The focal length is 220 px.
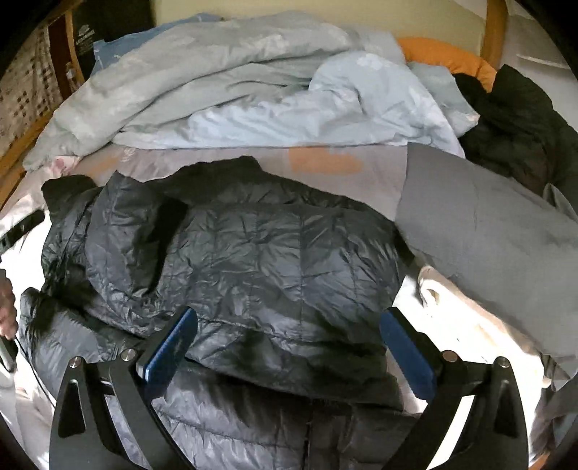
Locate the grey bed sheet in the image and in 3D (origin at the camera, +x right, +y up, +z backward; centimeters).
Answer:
[361,180], at (11.6, 9.9, -32.8)

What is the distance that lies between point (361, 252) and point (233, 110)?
0.367 meters

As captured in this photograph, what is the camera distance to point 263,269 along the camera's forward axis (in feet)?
0.638

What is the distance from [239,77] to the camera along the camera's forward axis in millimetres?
426

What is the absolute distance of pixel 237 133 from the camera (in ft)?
1.258

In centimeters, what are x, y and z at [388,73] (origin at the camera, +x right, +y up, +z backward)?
(21.0, 35.6, -32.9)

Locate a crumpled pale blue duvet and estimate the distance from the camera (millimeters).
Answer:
(252, 90), 439 millimeters

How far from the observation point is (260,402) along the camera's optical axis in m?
0.134

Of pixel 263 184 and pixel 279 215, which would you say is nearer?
pixel 279 215

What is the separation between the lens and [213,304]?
179mm

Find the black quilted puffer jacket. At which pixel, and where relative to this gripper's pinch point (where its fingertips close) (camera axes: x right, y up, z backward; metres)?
[252,260], offset (-0.032, 0.021, -0.070)

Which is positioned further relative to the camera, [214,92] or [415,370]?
[214,92]

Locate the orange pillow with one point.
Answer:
(444,54)

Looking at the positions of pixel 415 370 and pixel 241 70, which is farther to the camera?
pixel 241 70

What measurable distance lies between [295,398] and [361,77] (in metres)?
0.537

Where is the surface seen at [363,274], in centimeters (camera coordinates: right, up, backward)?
(6.4, -2.6, -18.2)

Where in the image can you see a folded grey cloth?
(487, 231)

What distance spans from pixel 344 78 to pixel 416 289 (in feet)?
1.431

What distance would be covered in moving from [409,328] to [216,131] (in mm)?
450

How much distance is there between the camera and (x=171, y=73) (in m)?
0.378

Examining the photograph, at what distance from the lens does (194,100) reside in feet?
1.390

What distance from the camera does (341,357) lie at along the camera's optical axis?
15.6 centimetres
